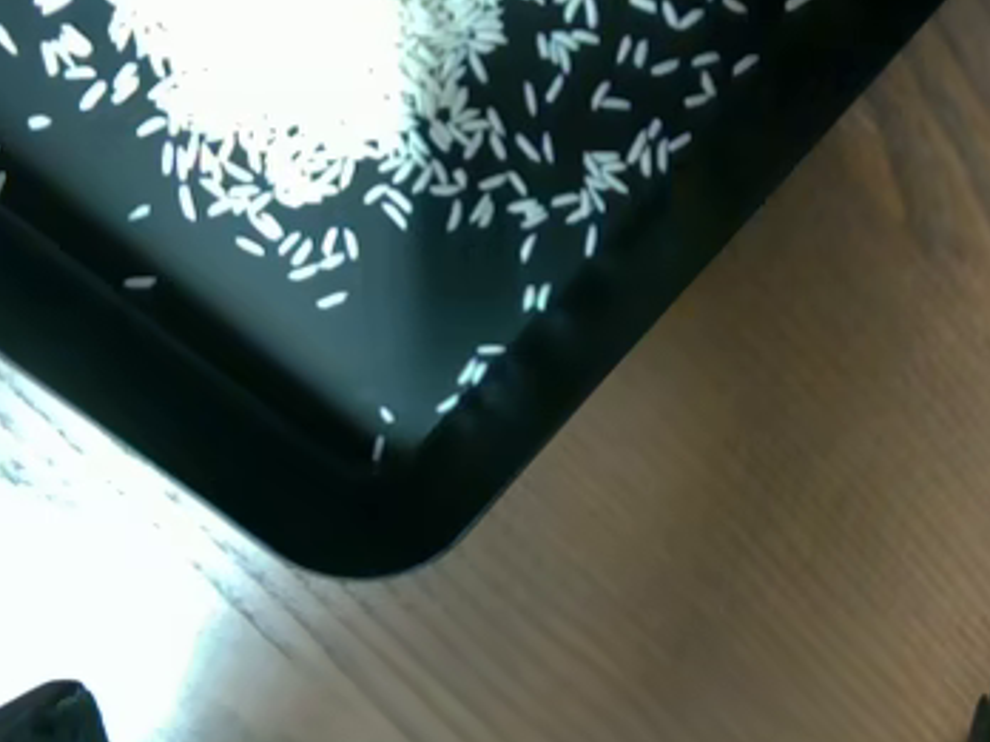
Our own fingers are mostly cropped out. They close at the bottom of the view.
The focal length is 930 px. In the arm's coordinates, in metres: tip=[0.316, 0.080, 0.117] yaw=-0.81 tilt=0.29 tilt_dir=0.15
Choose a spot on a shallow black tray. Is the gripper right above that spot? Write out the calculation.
Shallow black tray: at (396, 513)
Where the gripper would land: (453, 446)
Gap right in the image ≈ -0.012 m
Gap up in the image ≈ -0.014 m
Image right, in the arm's axes = (cos(yaw), sin(yaw)) = (cos(-0.81), sin(-0.81)) = (0.689, -0.724)
Image up, in the arm's axes = (-sin(yaw), cos(yaw)) = (0.724, 0.689)
Move = gap right × image right + gap up × image up = -0.012 × (0.689, -0.724) + (-0.014) × (0.724, 0.689) = (-0.018, -0.001) m
New position = tip + move = (0.316, 0.080) + (-0.018, -0.001) = (0.298, 0.079) m
Distance to move = √((-0.018)² + (-0.001)²) = 0.018 m
Lined up (within 0.02 m)? 0.018 < 0.02, so yes
